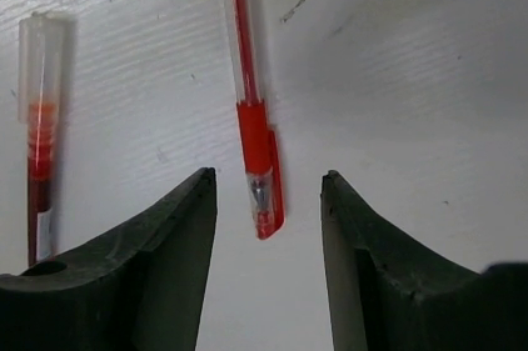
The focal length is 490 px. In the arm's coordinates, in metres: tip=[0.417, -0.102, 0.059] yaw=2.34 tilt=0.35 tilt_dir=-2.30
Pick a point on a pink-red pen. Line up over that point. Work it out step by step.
Pink-red pen: pixel (259, 146)
Spot straight below the gripper: (274, 113)
Gap right in the image ≈ -0.005 m
Gap up in the image ≈ -0.011 m
Image right, in the arm's axes = (cos(yaw), sin(yaw)) = (cos(2.34), sin(2.34)) = (-0.696, 0.718)
Image up, in the arm's axes = (-sin(yaw), cos(yaw)) = (-0.718, -0.696)
Move = gap right · image right + gap up · image up = -0.005 · (-0.696, 0.718) + (-0.011) · (-0.718, -0.696) = (0.011, 0.004) m
Goal = tip + move = (0.417, -0.102) + (0.011, 0.004) = (0.428, -0.098) m
Distance to move = √(0.011² + 0.004²) = 0.012 m
Lined up before the move (within 0.02 m)? 0.012 < 0.02, so yes
